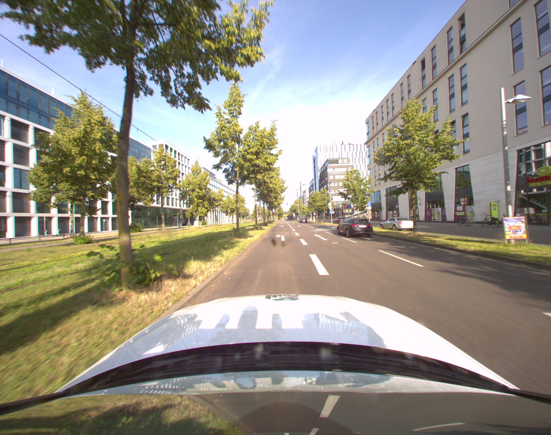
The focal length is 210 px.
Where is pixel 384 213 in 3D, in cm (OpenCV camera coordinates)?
(2267, -55, 4431)

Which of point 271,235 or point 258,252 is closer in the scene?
point 258,252

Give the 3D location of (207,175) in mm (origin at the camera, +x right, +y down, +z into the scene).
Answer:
(-12064, -6851, 34696)

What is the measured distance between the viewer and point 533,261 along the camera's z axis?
6018mm

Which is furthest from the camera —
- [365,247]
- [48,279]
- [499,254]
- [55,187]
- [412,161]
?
[55,187]

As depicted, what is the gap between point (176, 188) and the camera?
28.4 m

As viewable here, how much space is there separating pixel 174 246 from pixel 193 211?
58.0 metres

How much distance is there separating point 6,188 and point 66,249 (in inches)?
1176

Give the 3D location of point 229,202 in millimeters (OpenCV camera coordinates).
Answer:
(-13154, -3618, 54642)

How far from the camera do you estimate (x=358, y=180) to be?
24.3 meters

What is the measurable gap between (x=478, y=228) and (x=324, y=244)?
53.5 ft

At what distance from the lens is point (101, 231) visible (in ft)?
139

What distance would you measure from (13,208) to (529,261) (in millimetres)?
49946

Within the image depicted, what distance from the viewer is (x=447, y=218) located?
90.8 ft

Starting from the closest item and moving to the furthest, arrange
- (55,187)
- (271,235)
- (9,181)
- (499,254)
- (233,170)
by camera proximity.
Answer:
(499,254), (233,170), (271,235), (55,187), (9,181)

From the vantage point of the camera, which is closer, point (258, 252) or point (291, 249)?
point (258, 252)

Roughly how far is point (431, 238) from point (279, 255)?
9.11 meters

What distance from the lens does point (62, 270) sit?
21.2ft

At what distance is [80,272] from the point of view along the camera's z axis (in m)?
6.12

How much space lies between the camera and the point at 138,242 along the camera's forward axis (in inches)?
590

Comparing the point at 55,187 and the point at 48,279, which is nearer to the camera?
the point at 48,279

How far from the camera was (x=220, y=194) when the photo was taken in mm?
42128

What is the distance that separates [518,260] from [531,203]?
22.7 meters
